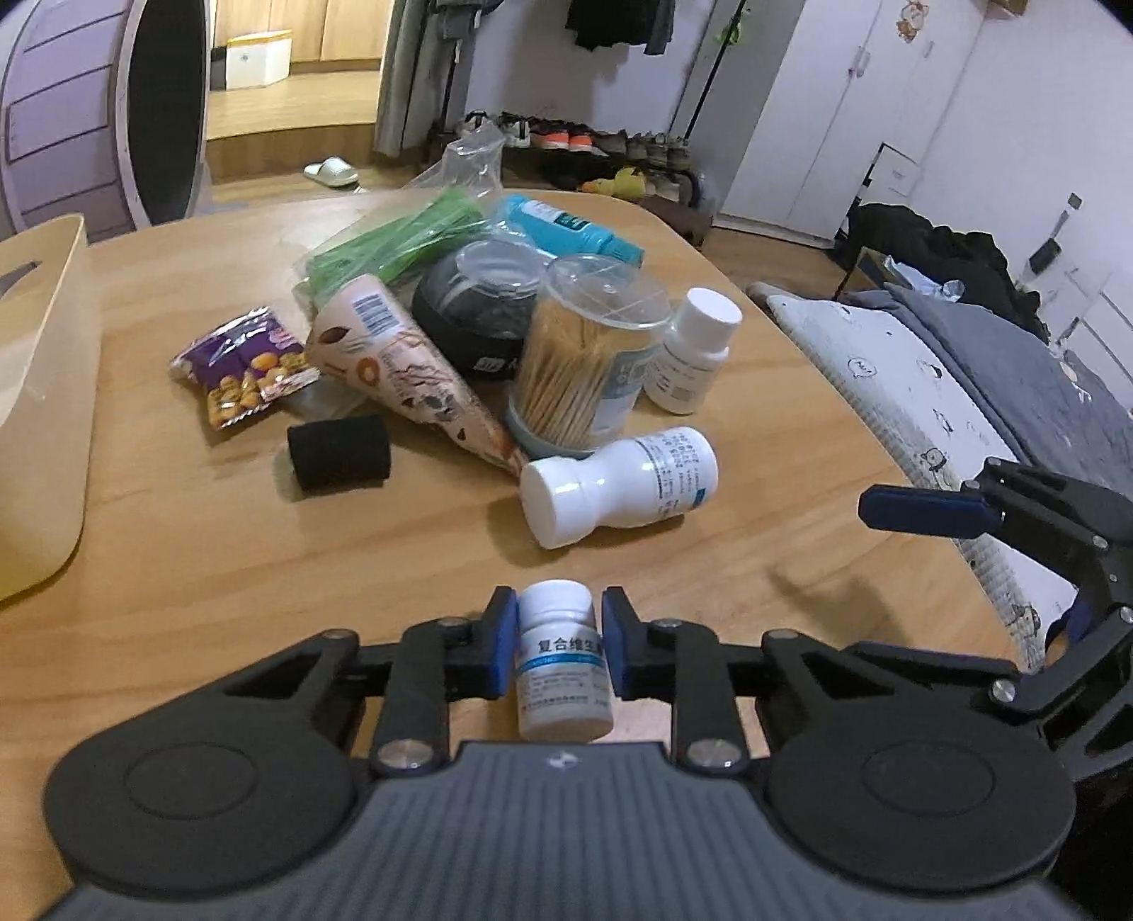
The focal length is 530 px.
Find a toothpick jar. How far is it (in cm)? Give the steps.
Pixel: (588, 358)
Edges: (526, 339), (643, 381)
Apparent size = sqrt((643 - 526)**2 + (381 - 339)**2) = 124 px
Real size ~ 4.4 cm
Distance from the camera = focal length * real size / apparent size = 530 * 4.4 / 124 = 18.8 cm
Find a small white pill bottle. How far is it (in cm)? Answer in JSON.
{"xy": [564, 659], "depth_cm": 13.1}
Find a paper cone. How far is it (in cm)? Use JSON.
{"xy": [404, 369], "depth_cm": 19.4}
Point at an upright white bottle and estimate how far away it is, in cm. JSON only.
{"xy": [691, 351], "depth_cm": 23.8}
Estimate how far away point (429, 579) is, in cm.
17.8
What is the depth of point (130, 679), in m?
0.121
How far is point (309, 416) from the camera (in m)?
0.205
